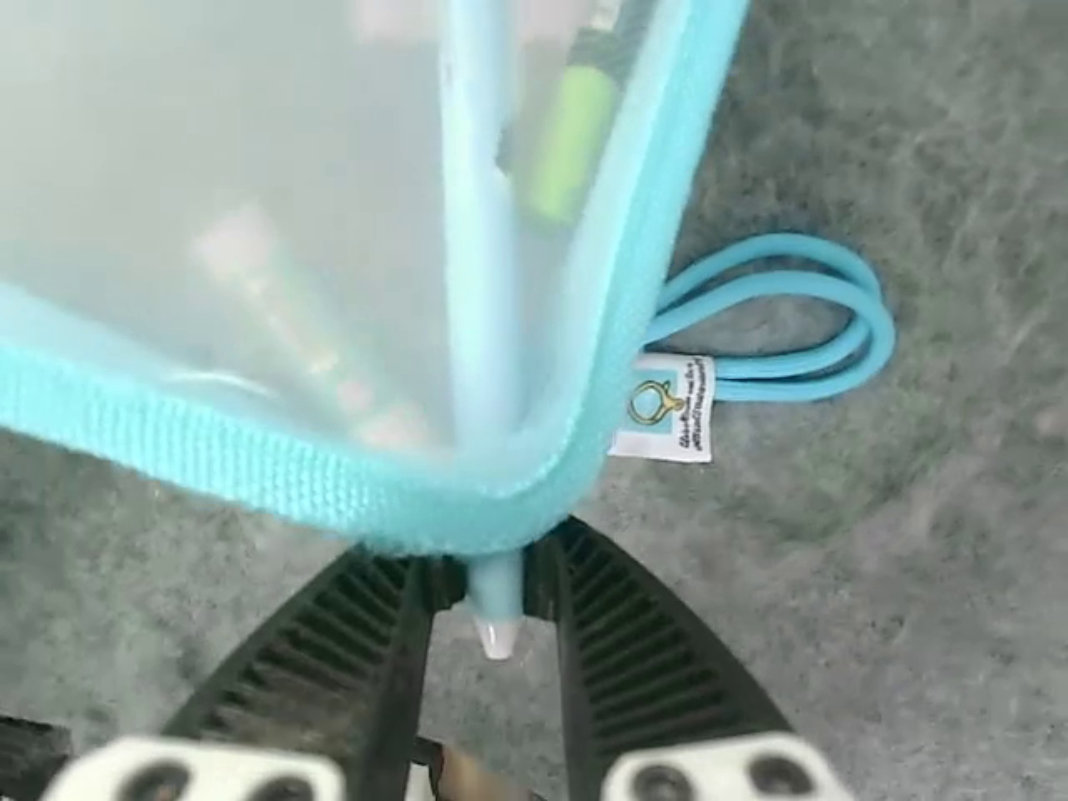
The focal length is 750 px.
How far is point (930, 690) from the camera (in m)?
0.25
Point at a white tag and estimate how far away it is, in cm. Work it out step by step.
Location: (670, 404)
Endpoints: (660, 458), (666, 353)
Size in the image = √((666 − 660)² + (458 − 353)²) = 105 px
True size ≈ 3.1 cm
Distance from the camera = focal length × true size / size in the image = 750 × 3.1 / 105 = 22.1 cm
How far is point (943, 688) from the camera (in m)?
0.25
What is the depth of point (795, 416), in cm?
21.3
